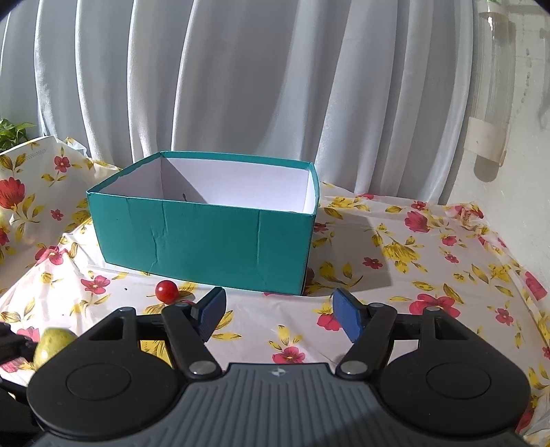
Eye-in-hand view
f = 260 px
Depth reading at the white curtain at 240,86, in cm?
49.5 cm

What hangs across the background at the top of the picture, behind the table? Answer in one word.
Curtains

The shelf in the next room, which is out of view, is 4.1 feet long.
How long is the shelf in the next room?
4.1 feet

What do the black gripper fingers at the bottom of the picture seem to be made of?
They seem to be made of black plastic.

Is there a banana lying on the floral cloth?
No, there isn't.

